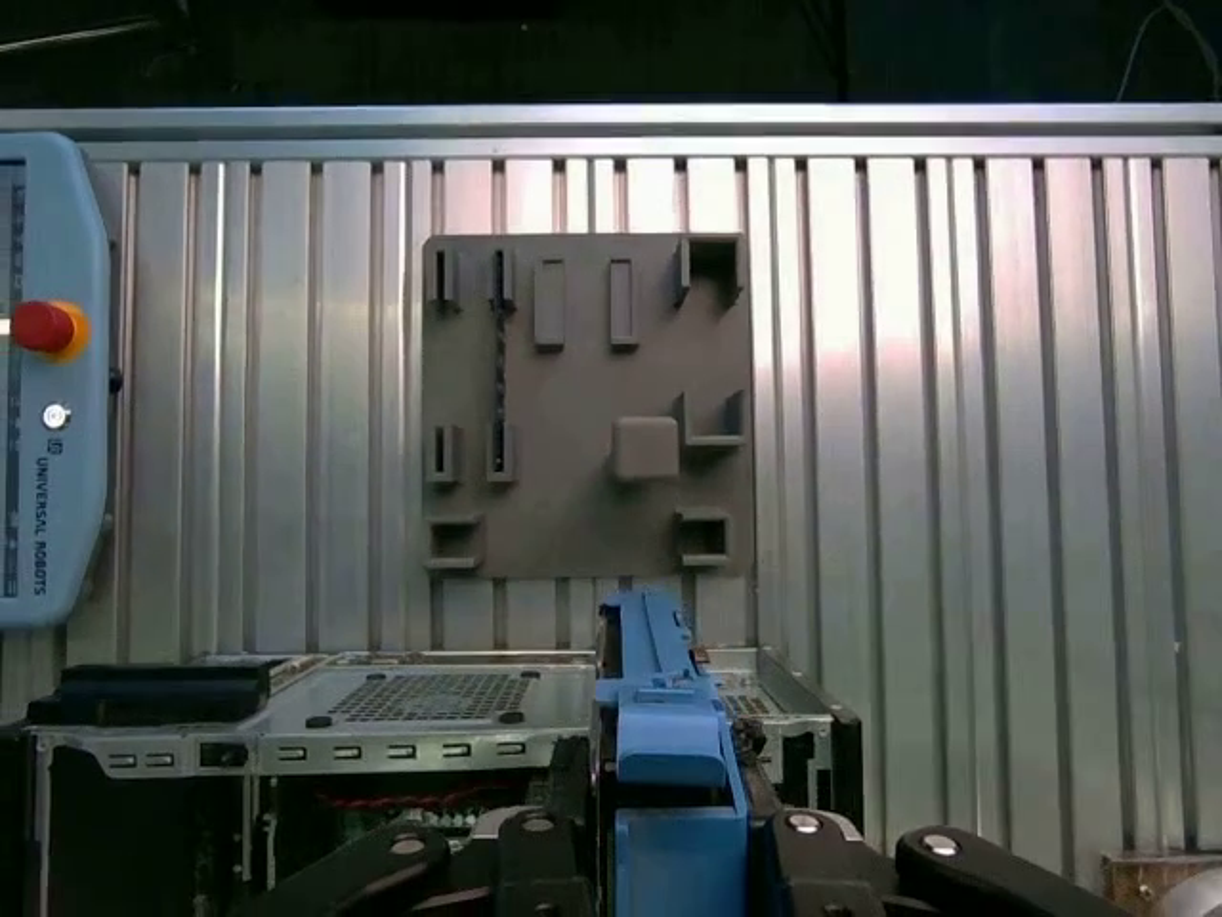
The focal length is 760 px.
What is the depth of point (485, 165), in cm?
49.0
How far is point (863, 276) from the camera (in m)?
0.49
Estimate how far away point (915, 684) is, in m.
0.48
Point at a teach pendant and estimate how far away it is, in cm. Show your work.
Pixel: (48, 381)
Endpoints: (56, 134), (56, 623)
Apparent size = 623 - 134 = 489 px
True size ≈ 28.8 cm
Distance from the camera = focal length * true size / apparent size = 760 * 28.8 / 489 = 44.8 cm
